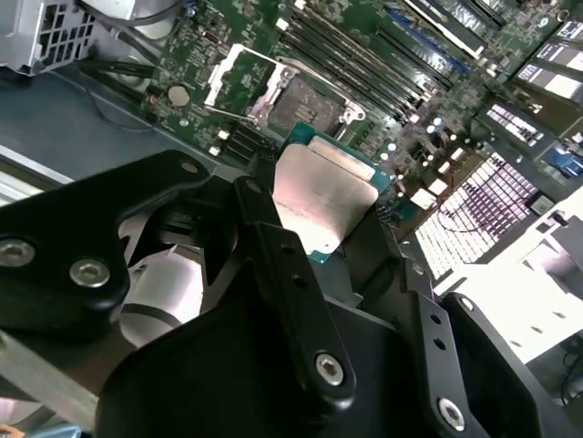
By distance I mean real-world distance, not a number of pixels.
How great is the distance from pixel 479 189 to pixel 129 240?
0.323 metres

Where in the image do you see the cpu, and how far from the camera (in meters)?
[318, 195], 0.143 meters

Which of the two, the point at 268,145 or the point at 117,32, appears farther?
the point at 117,32

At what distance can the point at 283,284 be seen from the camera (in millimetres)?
75

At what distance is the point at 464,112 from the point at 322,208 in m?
0.281

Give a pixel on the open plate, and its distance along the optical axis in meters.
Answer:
(239, 78), 0.343 meters

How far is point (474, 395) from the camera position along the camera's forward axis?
9.0 centimetres

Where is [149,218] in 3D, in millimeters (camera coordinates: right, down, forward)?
(-38, 0, 99)

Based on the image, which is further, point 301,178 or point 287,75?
point 287,75

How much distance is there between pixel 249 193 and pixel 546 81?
0.368 m

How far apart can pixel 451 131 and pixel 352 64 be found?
12.2 centimetres

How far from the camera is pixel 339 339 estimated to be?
0.069 metres

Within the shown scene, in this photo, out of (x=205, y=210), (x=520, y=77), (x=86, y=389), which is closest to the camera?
(x=86, y=389)

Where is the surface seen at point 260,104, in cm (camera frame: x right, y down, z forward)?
(-2.8, -10.8, 34.6)

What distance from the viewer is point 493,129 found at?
329 mm

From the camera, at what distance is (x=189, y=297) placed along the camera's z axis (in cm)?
44.5

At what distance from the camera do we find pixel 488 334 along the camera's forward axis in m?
0.098

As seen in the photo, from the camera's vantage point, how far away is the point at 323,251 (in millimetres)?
158

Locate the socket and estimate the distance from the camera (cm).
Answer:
(304, 101), 35.1 cm

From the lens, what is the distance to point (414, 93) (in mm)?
344
